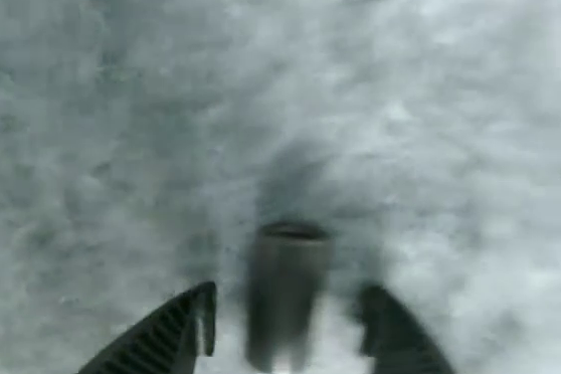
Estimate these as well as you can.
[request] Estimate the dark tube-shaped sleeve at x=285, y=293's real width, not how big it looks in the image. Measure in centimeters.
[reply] Roughly 1.8 cm.
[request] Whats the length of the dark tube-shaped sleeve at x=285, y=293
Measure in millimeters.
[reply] I'd say 40 mm.
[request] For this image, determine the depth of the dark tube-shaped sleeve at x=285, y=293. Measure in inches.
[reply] I'd say 4.4 in.
